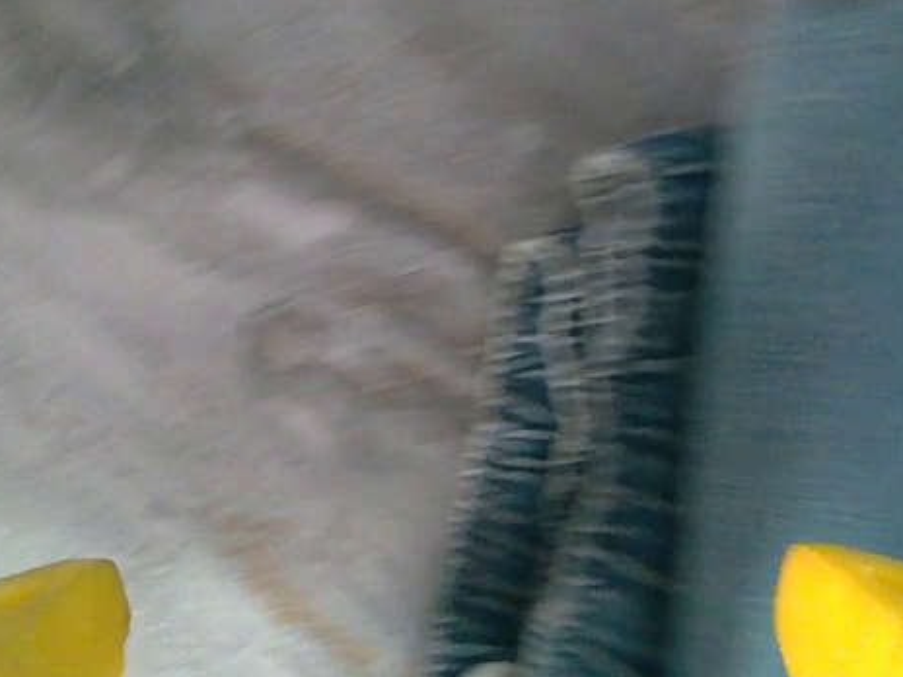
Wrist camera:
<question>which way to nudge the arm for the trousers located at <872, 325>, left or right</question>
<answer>Right</answer>
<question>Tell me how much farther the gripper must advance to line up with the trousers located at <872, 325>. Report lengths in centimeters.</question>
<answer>9.2 cm</answer>
